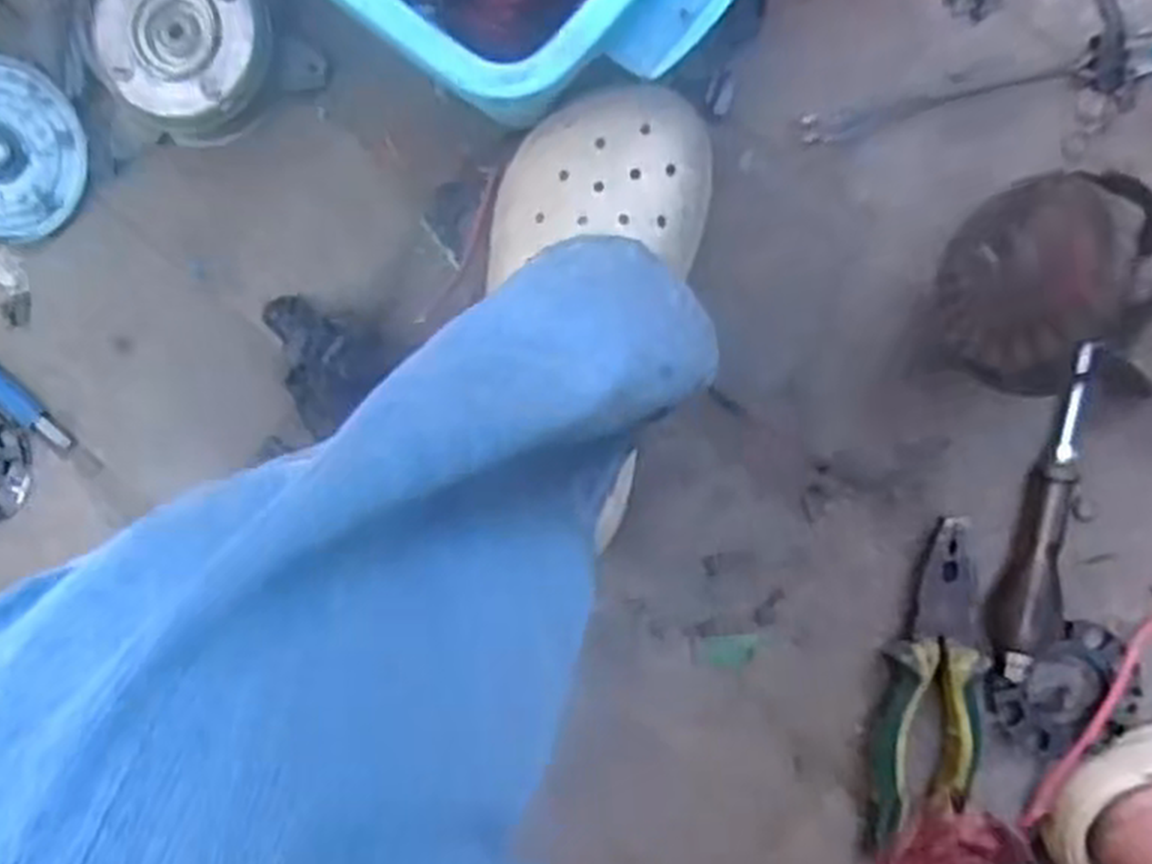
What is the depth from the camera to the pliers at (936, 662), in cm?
57.5
